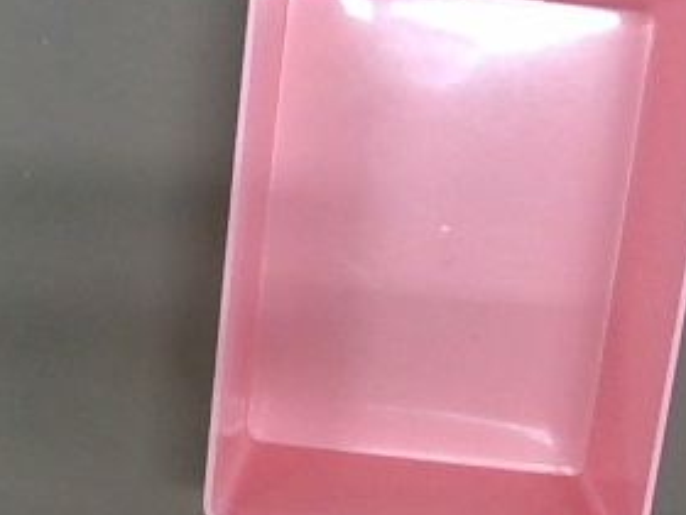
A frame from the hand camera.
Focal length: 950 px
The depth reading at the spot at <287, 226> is 0.592 m.
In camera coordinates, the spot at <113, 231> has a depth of 0.594 m.
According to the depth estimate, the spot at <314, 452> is 0.618 m from the camera.
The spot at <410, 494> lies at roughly 0.579 m from the camera.
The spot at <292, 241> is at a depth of 0.594 m.
